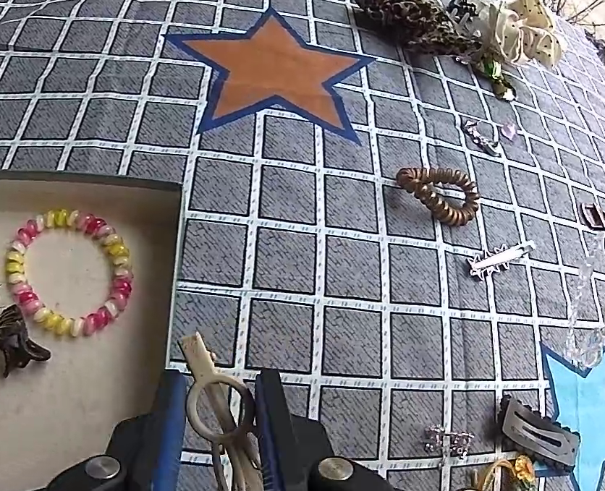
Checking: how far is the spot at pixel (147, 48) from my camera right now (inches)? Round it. Somewhere near 12 inches.
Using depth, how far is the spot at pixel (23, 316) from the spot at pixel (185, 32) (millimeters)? About 242 millimeters apart.
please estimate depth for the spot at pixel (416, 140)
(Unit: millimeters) Around 313 millimeters.
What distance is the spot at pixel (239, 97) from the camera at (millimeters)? Estimated at 291 millimeters.
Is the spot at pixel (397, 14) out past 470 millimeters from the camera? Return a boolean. false
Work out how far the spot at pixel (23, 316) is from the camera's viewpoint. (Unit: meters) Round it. Maybe 0.19 meters.
